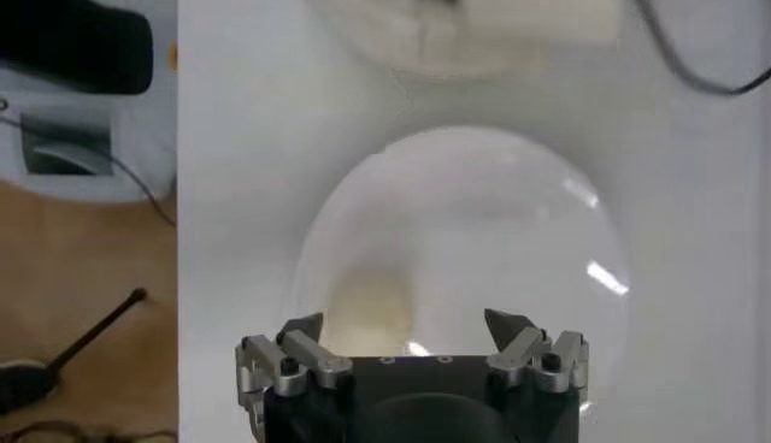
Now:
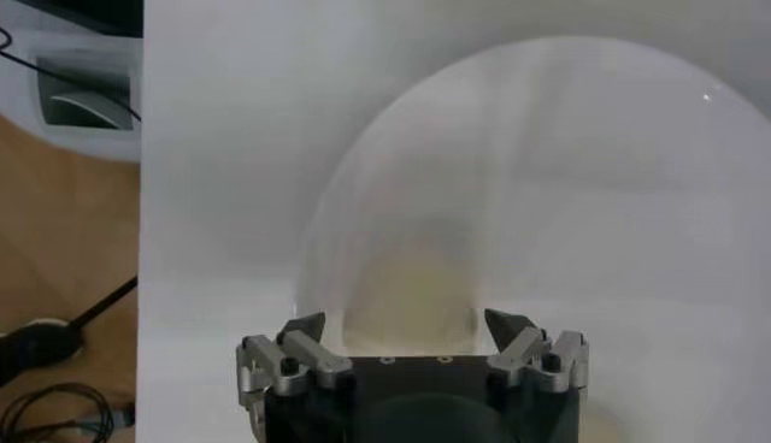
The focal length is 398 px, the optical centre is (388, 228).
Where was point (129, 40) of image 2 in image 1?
[111, 97]
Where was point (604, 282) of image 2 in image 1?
[498, 275]
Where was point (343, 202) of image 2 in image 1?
[323, 235]
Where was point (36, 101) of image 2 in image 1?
[19, 154]
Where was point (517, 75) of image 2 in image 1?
[429, 147]
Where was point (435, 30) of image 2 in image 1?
[376, 117]
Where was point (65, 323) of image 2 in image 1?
[43, 364]
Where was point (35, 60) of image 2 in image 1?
[19, 119]
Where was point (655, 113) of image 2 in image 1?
[517, 166]
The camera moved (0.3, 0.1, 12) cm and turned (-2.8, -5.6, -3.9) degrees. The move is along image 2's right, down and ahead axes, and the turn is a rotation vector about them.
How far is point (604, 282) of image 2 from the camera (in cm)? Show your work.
Same point in image 1: (498, 275)
Lens distortion: small
With the camera's turn undone = (498, 275) rotated by (2.8, 5.6, 3.9) degrees = (538, 265)
Shift in x = 538 − 604 = -66 px
Pixels from centre = 538 − 388 = 150 px
Depth = (focal length × move right − pixels from centre × move ahead) / shift = (398 × 0.3 − 150 × 12) / (-66) = (119.4 − 1800) / (-66) = -1680.6 / (-66) = 25.5 cm
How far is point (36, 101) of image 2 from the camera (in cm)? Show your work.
Same point in image 1: (19, 154)
Lens distortion: small
With the camera's turn undone = (19, 154) rotated by (2.8, 5.6, 3.9) degrees = (88, 118)
Shift in x = 88 − 36 = 52 px
Pixels from centre = 88 − 388 = -300 px
Depth = (focal length × move right − pixels from centre × move ahead) / shift = (398 × 0.3 − (-300) × 12) / 52 = (119.4 − (-3600)) / 52 = 3719.4 / 52 = 71.5 cm
